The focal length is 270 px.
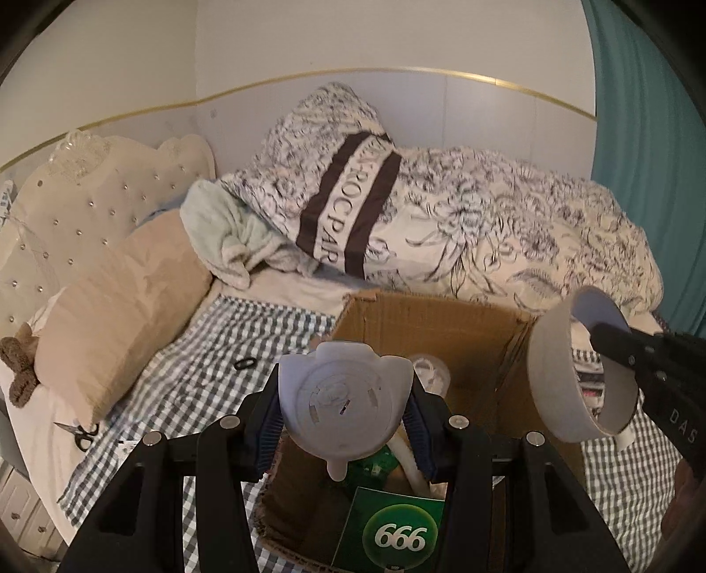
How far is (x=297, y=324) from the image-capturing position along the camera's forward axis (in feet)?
1.53

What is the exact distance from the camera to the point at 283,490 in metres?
0.15

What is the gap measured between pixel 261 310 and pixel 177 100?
1.45 metres

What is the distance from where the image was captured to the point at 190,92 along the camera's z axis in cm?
103.5

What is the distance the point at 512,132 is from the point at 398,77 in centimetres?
52.4

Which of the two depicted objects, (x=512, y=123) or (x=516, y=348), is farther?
(x=512, y=123)

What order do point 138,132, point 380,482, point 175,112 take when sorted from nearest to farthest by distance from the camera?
point 380,482
point 138,132
point 175,112

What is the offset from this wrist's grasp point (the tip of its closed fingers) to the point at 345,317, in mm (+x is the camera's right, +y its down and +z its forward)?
(4, -20, 139)

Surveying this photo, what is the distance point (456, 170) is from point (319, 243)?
0.37 m

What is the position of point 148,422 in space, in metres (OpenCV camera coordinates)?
(-0.267, 0.166, 0.277)

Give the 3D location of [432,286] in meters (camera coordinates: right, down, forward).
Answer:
(0.155, -0.027, 0.451)

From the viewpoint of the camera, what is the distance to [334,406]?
88 mm

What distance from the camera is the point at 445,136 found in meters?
0.92

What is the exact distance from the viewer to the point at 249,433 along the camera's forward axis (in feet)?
0.23

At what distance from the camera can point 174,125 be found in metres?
1.03

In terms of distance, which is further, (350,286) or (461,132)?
(461,132)

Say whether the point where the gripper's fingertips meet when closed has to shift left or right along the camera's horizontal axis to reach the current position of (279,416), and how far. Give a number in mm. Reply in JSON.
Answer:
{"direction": "left", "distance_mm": 23}

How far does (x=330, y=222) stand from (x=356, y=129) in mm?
280

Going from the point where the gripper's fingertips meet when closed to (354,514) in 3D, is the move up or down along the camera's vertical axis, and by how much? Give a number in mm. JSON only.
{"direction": "down", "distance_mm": 133}

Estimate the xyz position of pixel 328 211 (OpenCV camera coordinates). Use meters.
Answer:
(-0.025, -0.158, 0.453)

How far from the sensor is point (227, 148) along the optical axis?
49.36 inches

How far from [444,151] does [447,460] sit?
80.0cm

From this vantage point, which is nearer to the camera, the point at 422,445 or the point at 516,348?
the point at 422,445

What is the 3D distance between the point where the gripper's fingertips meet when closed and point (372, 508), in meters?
0.14

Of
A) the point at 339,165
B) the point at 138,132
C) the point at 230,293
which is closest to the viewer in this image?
the point at 339,165

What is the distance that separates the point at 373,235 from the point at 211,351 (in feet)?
1.10

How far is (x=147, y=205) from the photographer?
3.114ft
